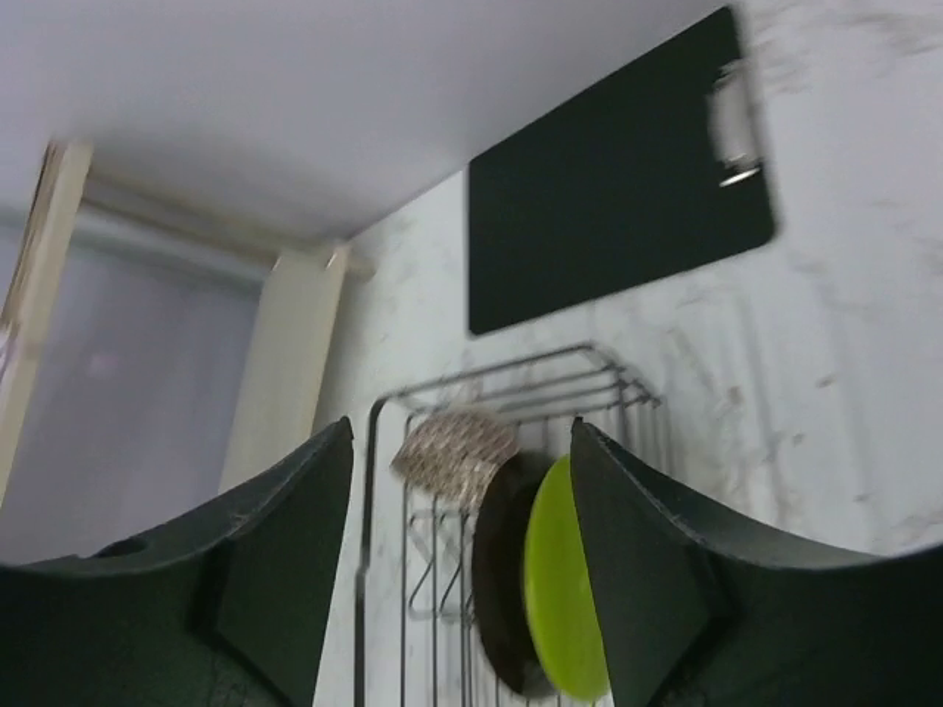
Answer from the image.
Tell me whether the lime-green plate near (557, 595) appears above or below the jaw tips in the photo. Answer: below
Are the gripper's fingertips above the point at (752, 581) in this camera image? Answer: yes
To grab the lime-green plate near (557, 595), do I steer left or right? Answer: right
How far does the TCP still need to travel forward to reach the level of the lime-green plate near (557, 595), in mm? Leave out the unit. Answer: 25
